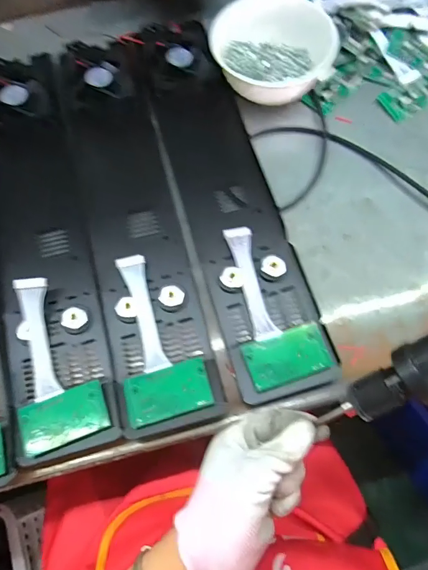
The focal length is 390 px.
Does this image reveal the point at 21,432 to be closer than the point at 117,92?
Yes

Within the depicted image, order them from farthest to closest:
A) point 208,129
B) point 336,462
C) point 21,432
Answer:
point 336,462 > point 208,129 > point 21,432

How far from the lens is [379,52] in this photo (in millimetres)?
495

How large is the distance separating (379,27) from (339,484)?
22.85 inches

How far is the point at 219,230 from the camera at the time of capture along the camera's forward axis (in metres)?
0.416

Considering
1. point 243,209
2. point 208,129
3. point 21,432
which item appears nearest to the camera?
point 21,432

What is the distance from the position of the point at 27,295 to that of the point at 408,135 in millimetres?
466

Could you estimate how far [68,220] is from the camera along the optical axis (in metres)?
0.438

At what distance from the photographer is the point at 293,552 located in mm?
327

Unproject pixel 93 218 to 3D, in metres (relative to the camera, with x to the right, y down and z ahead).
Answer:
(-0.134, -0.074, 0.439)

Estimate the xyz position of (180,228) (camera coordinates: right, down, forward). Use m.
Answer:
(-0.037, -0.062, 0.430)

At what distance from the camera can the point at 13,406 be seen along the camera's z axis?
1.207ft

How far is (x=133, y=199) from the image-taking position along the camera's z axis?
448mm

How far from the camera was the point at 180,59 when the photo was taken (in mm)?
485

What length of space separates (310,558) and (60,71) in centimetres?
58.1

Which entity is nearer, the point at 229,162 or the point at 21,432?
the point at 21,432

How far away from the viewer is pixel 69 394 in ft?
1.188

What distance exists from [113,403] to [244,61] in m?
0.427

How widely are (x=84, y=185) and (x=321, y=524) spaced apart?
0.465 m

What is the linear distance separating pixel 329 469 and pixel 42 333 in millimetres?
391

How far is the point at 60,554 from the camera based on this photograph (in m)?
0.461

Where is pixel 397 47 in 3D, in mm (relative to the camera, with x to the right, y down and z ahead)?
(231, -299, 496)

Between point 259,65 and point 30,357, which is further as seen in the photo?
point 259,65
